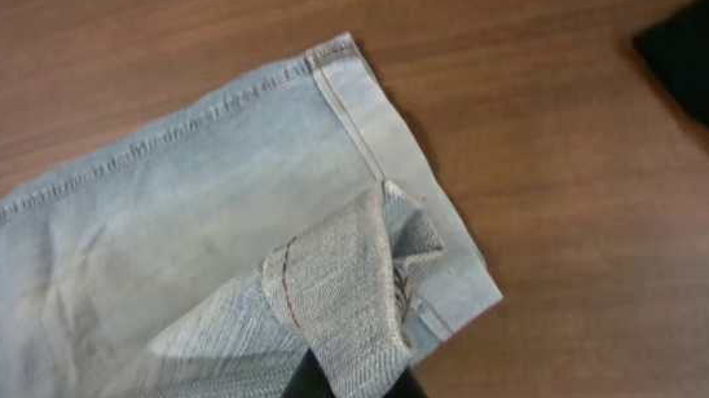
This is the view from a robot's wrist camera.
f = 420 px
From the viewpoint of this photo, pixel 500,185 is 25.8cm away.
Between pixel 553,392 and pixel 440,122, the more distant from the lens is pixel 440,122.
The straight-line distance between pixel 670,238 and pixel 140,83 is 37.3cm.
